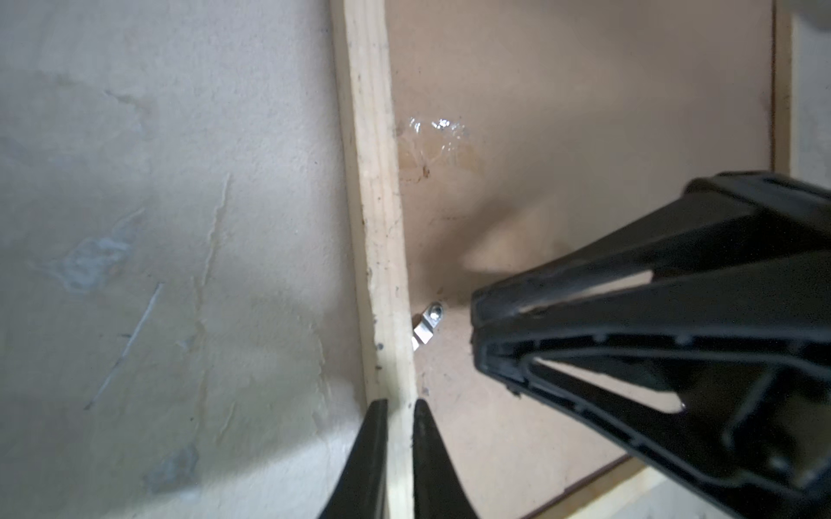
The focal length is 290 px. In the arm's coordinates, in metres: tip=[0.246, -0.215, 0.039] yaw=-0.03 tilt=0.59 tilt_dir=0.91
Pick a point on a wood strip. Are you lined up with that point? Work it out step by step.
Wood strip: at (359, 22)
Spot straight below the gripper: (388, 405)
Error right in the picture ~ -0.011 m
Error up in the picture ~ 0.122 m
Picture right, in the arm's axes = (cos(yaw), sin(yaw)) = (cos(-0.03), sin(-0.03)) = (1.000, -0.030)
Picture up, in the arm's axes = (-sin(yaw), cos(yaw)) = (0.030, 1.000)
Move = error right * picture right + error up * picture up = -0.011 * (1.000, -0.030) + 0.122 * (0.030, 1.000) = (-0.007, 0.122) m
Target = tip + move = (0.246, -0.215) + (-0.007, 0.122) = (0.239, -0.093) m
Distance to move = sqrt((-0.007)**2 + 0.122**2) = 0.122 m
Lined up (within 0.02 m)? 0.122 >= 0.02, so no
